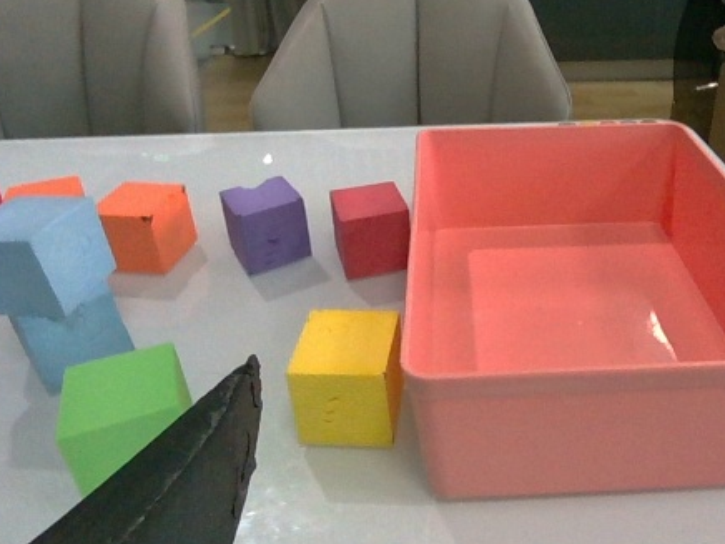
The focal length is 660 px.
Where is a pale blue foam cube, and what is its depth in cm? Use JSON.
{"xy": [39, 257], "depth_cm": 39.1}
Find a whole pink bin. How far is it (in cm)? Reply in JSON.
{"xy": [617, 328], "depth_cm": 50.9}
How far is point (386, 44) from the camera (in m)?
1.05
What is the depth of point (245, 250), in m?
0.57
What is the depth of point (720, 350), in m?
0.48
